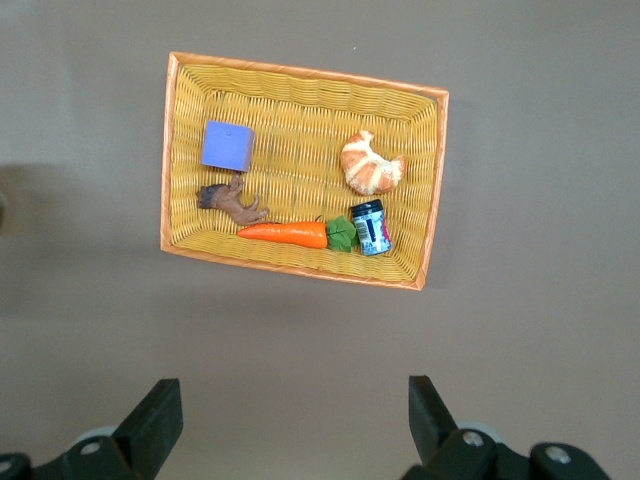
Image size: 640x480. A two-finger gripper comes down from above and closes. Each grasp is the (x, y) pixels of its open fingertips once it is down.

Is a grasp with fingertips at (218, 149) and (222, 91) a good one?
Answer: No

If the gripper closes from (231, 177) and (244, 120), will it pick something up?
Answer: Yes

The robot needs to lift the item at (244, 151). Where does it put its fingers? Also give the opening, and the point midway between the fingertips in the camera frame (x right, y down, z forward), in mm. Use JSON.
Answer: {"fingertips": [[233, 176], [234, 119]], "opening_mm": 84, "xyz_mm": [-133, -140, 580]}

